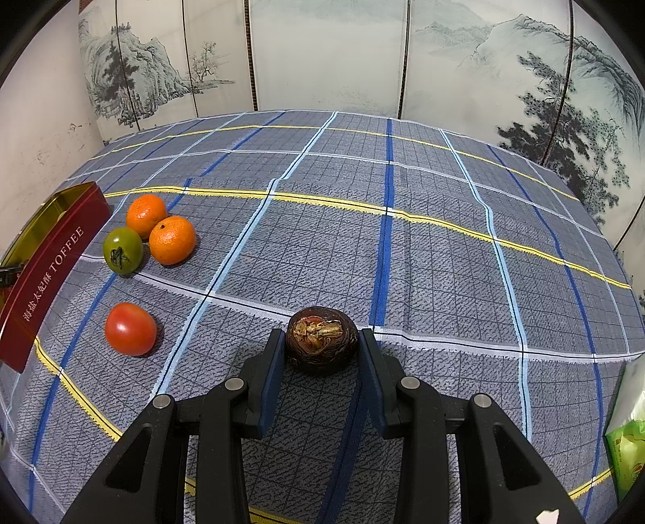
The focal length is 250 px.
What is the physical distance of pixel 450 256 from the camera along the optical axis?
166 millimetres

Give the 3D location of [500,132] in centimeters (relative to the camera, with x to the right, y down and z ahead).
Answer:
(53.9, -42.2, 50.4)

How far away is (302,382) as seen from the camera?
4.46 inches

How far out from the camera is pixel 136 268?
163 mm

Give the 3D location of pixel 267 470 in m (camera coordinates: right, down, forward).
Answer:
(-0.024, 0.090, 0.085)

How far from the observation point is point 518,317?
130mm

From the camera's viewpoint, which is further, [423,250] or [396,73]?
[396,73]

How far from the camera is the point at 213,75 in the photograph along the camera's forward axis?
706 mm

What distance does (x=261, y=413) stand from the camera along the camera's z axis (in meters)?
0.067

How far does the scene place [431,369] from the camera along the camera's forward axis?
115mm

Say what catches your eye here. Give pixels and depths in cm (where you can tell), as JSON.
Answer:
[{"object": "red wall marked TOFFEE", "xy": [44, 277]}, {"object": "checked tablecloth", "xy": [403, 250], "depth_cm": 16.9}, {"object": "red tomato", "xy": [130, 329], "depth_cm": 10.4}, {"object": "green tomato", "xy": [122, 250], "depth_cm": 14.0}]

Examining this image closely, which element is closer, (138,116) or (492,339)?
(492,339)

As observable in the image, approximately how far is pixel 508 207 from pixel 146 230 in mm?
367

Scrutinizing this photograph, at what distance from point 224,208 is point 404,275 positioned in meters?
0.161

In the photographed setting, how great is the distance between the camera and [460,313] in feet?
0.444

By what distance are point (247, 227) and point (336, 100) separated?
71.2 centimetres

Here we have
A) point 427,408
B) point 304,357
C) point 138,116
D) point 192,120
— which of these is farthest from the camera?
point 138,116
